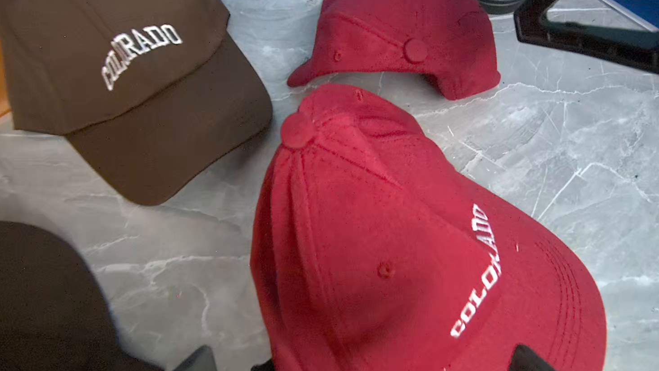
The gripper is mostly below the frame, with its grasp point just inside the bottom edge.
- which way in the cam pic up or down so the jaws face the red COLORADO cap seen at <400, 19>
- Up.
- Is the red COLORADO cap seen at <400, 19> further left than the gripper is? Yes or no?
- No.
